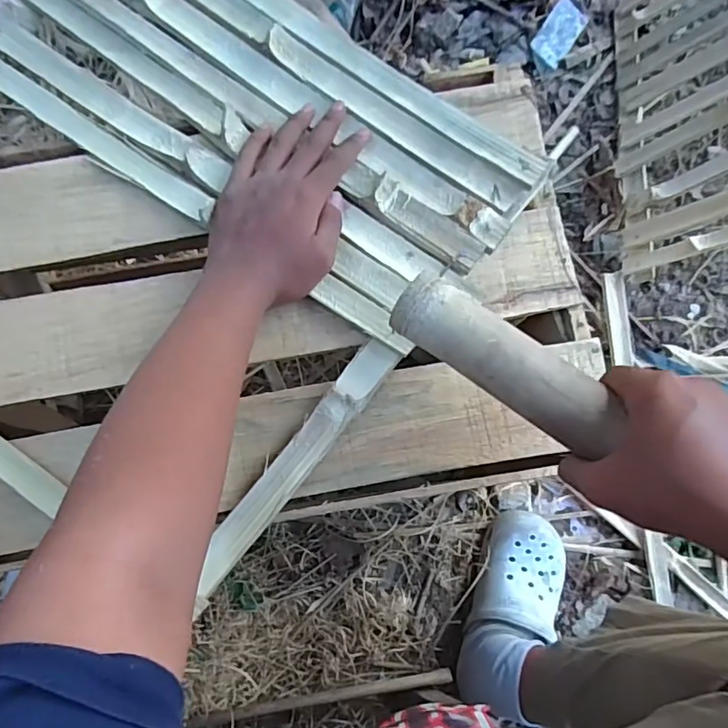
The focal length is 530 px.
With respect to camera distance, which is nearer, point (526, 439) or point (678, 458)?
point (678, 458)

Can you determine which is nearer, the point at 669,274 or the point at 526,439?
the point at 526,439

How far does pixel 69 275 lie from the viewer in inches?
30.65

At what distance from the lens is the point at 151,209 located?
465 millimetres

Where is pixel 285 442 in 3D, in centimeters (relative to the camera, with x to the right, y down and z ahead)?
(-6.7, 6.7, 42.5)

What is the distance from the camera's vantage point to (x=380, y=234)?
0.464 metres

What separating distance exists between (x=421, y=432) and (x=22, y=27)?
0.504 meters

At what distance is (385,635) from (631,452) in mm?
504

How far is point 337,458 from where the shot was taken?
1.419 feet

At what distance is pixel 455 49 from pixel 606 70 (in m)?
0.238

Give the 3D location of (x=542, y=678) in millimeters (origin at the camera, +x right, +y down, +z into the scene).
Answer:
(192, 346, 556)

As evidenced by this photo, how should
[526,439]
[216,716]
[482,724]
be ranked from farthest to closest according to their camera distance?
1. [216,716]
2. [482,724]
3. [526,439]

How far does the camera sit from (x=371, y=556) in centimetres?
72.2

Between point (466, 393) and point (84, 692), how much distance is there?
1.163 ft

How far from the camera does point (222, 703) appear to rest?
2.023ft

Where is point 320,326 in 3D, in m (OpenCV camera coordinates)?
(-0.040, -0.028, 0.460)

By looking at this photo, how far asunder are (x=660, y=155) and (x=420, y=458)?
68.8 centimetres

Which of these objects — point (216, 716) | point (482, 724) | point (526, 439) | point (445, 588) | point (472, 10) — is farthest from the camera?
point (472, 10)

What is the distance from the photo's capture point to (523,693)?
1.873 ft

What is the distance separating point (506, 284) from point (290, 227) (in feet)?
0.628

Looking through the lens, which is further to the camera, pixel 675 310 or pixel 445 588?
pixel 675 310

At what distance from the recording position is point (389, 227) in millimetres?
464

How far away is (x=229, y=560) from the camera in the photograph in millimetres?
390
